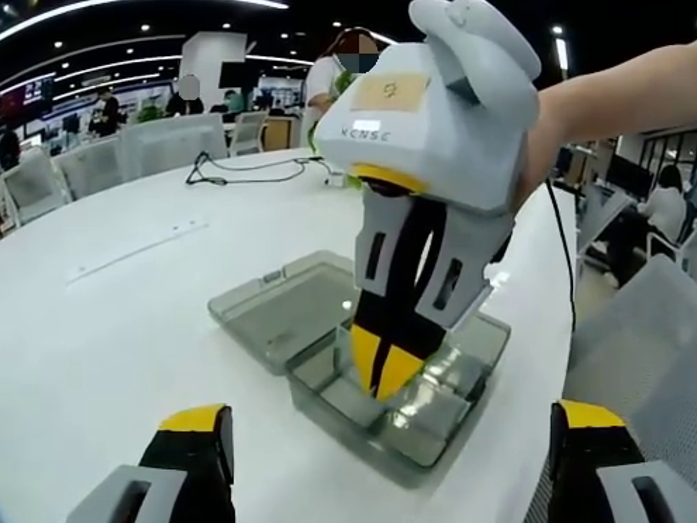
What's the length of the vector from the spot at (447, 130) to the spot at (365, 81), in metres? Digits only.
0.034
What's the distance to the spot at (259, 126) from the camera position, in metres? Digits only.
2.709
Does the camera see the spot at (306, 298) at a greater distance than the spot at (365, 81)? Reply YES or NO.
YES
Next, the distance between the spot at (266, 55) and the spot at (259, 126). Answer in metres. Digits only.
3.074
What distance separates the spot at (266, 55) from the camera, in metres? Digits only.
4.429
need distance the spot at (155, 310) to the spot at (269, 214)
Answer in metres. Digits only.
0.306
